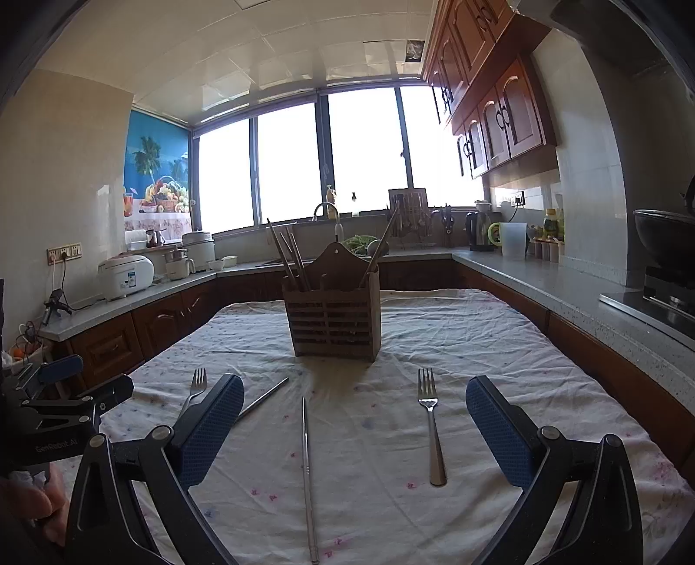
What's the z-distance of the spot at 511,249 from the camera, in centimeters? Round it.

99 centimeters

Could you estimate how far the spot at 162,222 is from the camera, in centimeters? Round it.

174 centimeters

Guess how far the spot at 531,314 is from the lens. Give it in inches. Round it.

22 inches

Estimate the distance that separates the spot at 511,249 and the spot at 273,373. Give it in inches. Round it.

41 inches

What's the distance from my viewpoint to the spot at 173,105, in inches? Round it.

57 inches

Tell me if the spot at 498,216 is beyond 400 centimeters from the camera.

nope

